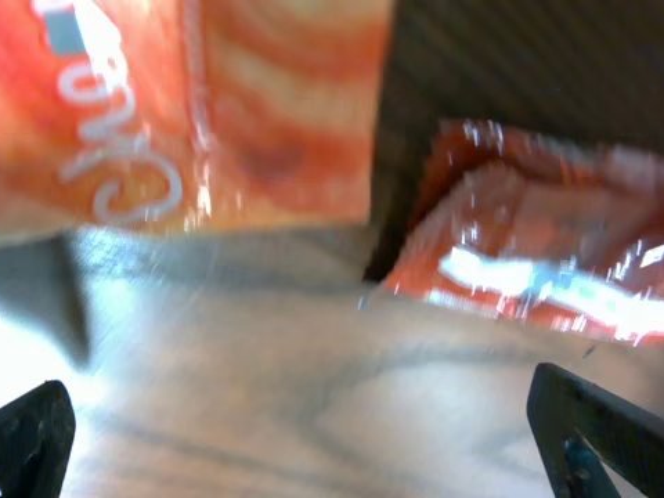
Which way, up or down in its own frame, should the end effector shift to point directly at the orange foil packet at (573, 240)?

up

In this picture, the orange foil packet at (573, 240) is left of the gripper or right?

right

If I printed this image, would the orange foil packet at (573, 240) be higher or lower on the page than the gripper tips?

higher

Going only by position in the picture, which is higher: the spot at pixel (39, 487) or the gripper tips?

the gripper tips

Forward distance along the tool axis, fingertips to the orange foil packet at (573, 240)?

0.5 inches

